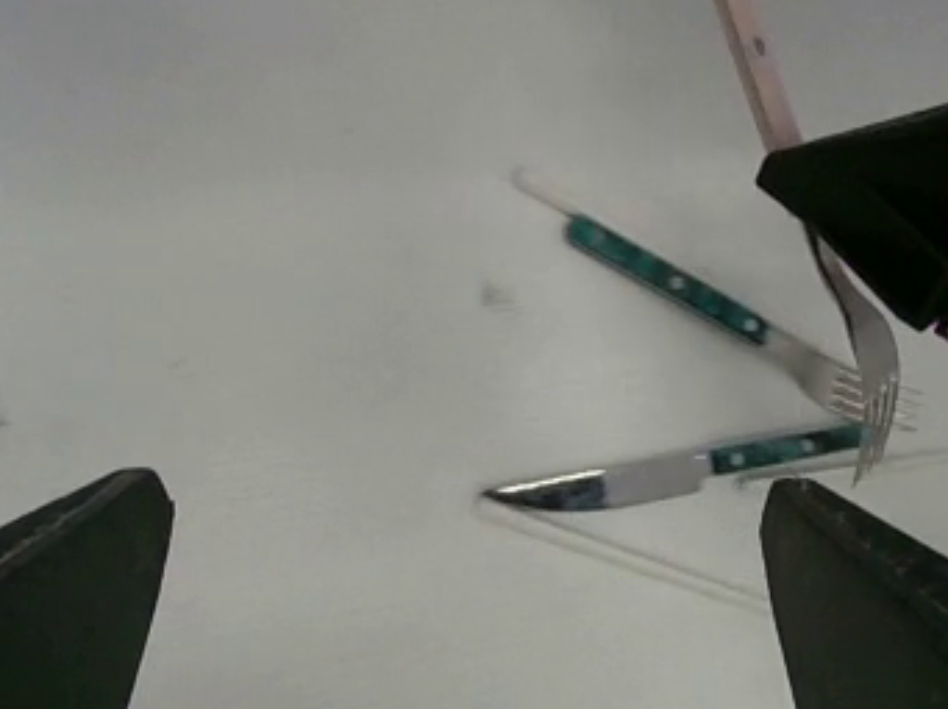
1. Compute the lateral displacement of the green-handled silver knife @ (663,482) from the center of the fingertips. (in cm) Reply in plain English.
The side offset from the fingertips to the green-handled silver knife @ (663,482) works out to 7.4 centimetres to the right.
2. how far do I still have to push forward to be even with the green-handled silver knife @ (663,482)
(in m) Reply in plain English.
Measured along the approach axis, the fingertips are short of the green-handled silver knife @ (663,482) by 0.187 metres.
